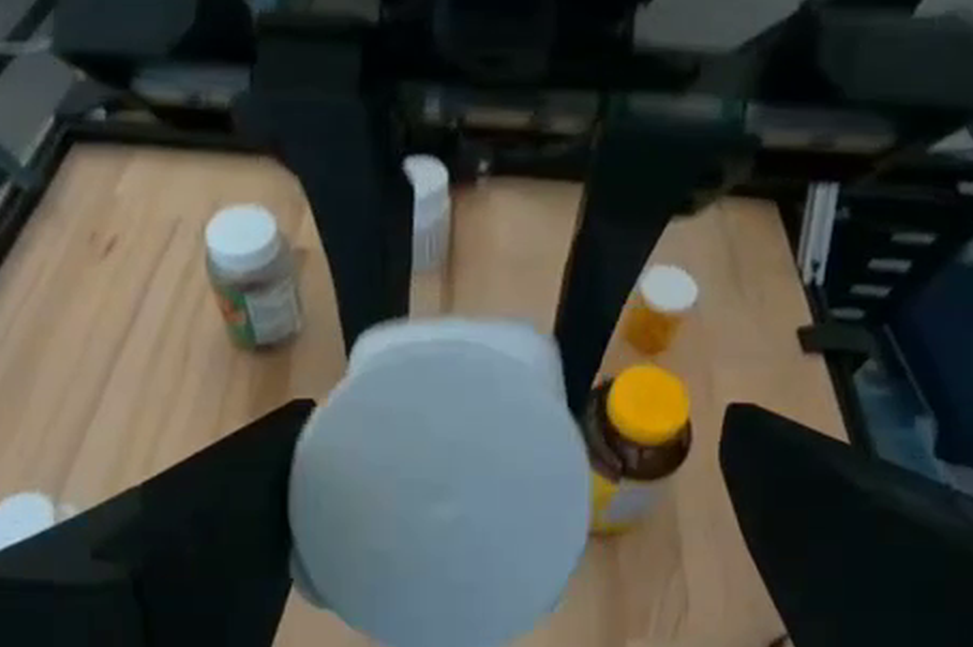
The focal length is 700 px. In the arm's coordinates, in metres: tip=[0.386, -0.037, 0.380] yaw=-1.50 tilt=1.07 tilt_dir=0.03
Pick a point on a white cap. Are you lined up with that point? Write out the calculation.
White cap: pixel (243, 230)
Where the gripper would land if it went straight down: (533, 439)
Error right in the image ≈ -0.155 m
Error up in the image ≈ 0.316 m
Image right, in the arm's axes = (cos(yaw), sin(yaw)) = (cos(-1.50), sin(-1.50)) = (0.071, -0.997)
Image up, in the arm's axes = (-sin(yaw), cos(yaw)) = (0.997, 0.071)
Move = error right * image right + error up * image up = -0.155 * (0.071, -0.997) + 0.316 * (0.997, 0.071) = (0.304, 0.177) m
Goal = tip + move = (0.386, -0.037) + (0.304, 0.177) = (0.690, 0.140) m
Length of the move = sqrt(0.304^2 + 0.177^2) = 0.352 m
Lined up (within 0.02 m)? 0.352 >= 0.02, so no
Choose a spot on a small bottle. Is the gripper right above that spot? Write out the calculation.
Small bottle: pixel (253, 277)
Where the gripper would land if it went straight down: (533, 439)
Error right in the image ≈ -0.147 m
Error up in the image ≈ 0.293 m
Image right, in the arm's axes = (cos(yaw), sin(yaw)) = (cos(-1.50), sin(-1.50)) = (0.071, -0.997)
Image up, in the arm's axes = (-sin(yaw), cos(yaw)) = (0.997, 0.071)
Move = error right * image right + error up * image up = -0.147 * (0.071, -0.997) + 0.293 * (0.997, 0.071) = (0.282, 0.167) m
Goal = tip + move = (0.386, -0.037) + (0.282, 0.167) = (0.668, 0.130) m
Length of the move = sqrt(0.282^2 + 0.167^2) = 0.328 m
Lined up (within 0.02 m)? 0.328 >= 0.02, so no
